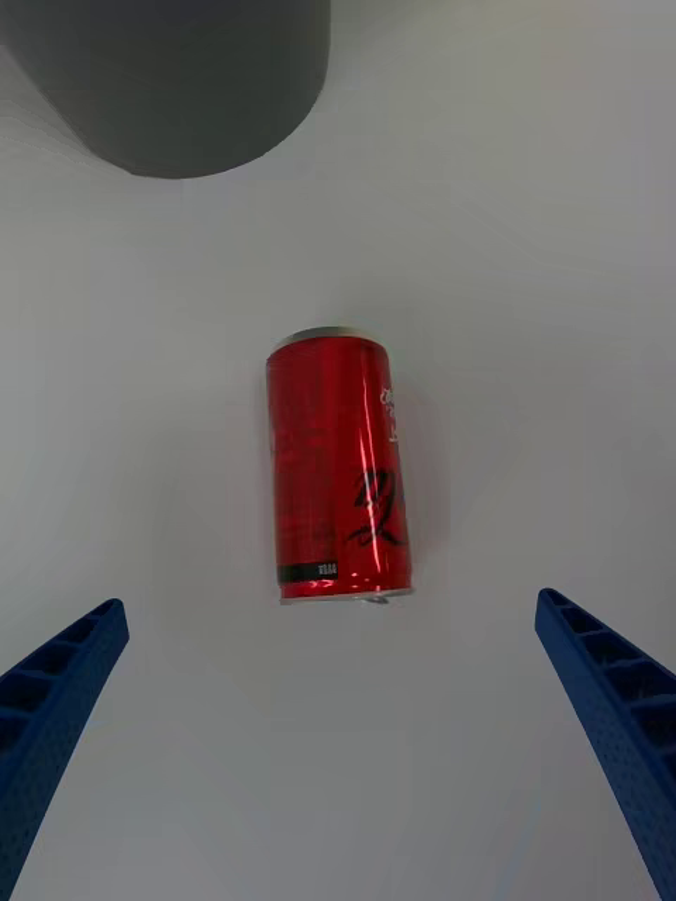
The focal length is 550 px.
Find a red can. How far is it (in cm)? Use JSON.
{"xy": [338, 496], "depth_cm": 19.9}
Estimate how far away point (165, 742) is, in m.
0.23
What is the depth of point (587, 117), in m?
0.28
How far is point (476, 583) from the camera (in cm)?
23.5
